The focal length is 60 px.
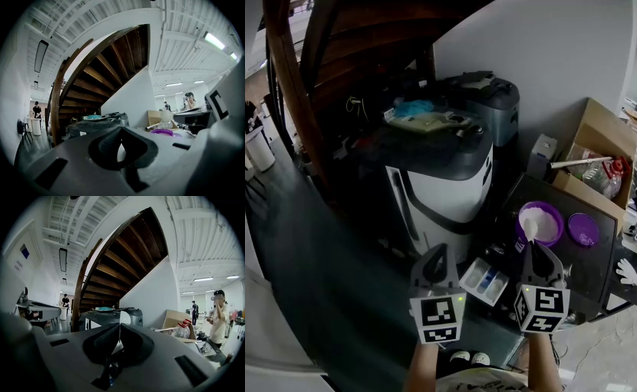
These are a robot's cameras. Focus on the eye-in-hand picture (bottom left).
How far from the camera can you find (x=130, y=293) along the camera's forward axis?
1792 millimetres

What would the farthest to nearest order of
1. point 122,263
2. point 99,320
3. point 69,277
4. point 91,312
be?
point 69,277 → point 122,263 → point 91,312 → point 99,320

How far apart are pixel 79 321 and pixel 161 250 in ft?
7.27

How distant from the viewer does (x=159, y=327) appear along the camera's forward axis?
3.699 ft

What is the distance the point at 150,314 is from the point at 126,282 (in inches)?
40.43

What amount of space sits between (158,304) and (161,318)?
1.086 feet

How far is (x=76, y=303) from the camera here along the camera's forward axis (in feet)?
3.82

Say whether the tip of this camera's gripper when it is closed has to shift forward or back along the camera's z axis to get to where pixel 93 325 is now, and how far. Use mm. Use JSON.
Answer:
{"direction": "forward", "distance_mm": 400}

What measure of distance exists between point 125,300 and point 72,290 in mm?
4788

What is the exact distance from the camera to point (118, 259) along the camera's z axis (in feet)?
3.13

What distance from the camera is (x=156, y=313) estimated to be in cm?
125.8

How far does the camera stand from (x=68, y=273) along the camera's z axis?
2185 millimetres

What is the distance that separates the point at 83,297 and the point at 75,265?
1.52 m

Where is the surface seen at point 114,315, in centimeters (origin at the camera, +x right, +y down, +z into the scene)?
(-6.8, 22.1, 59.5)

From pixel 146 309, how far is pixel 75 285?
16.119 feet

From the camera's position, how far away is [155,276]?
4.471 ft

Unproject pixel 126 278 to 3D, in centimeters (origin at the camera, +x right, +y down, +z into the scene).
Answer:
(14.2, -44.7, 145.9)

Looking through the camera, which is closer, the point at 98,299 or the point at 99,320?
the point at 99,320

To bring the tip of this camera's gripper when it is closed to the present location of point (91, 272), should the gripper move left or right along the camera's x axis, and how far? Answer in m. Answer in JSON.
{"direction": "left", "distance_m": 0.493}

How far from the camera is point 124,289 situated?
1.72 meters

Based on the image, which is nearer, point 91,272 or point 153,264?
point 91,272

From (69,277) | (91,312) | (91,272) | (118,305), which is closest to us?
(91,312)

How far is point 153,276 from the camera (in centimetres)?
139.6

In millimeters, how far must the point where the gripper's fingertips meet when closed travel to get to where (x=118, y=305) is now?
2029

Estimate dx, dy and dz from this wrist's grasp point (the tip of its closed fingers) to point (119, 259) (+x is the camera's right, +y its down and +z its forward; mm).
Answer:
(-19, -723, 867)

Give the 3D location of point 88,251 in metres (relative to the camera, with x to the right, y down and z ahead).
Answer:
(-0.759, -1.024, 1.059)
